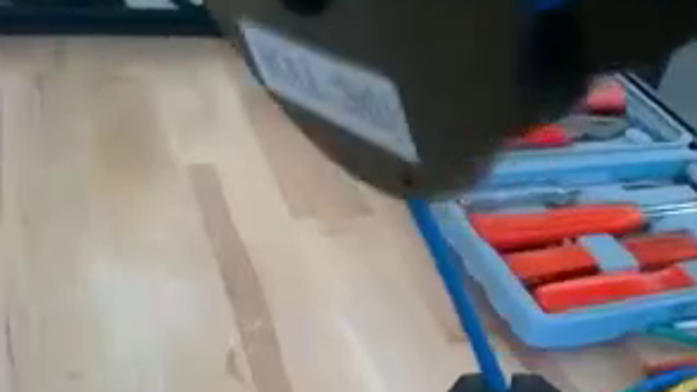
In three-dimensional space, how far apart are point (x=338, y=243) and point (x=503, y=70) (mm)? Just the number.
325
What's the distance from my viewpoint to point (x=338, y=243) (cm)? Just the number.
38.7
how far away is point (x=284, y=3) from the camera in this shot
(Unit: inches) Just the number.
3.3
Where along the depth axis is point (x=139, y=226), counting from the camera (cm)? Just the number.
37.9
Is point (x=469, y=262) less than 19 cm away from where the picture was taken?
No.
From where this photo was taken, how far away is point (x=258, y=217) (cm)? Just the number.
39.6
